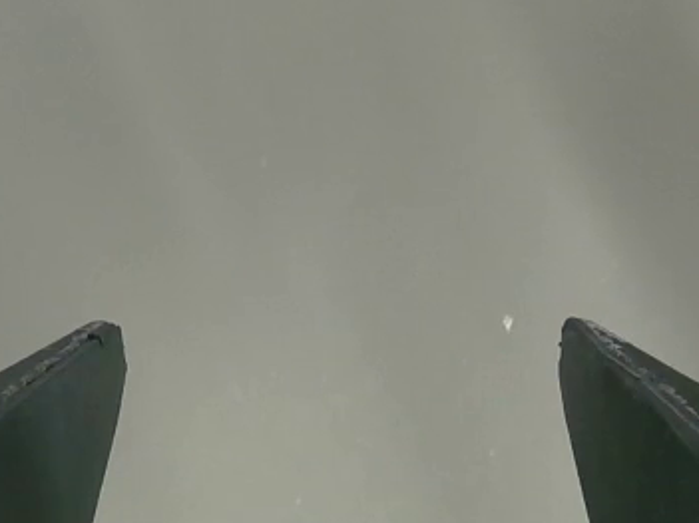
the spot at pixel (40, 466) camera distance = 11.0 centimeters
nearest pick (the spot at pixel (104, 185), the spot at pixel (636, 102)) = the spot at pixel (104, 185)
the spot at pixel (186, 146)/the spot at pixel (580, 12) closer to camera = the spot at pixel (186, 146)
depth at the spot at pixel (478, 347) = 41.7 centimeters
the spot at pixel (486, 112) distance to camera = 41.6 centimeters
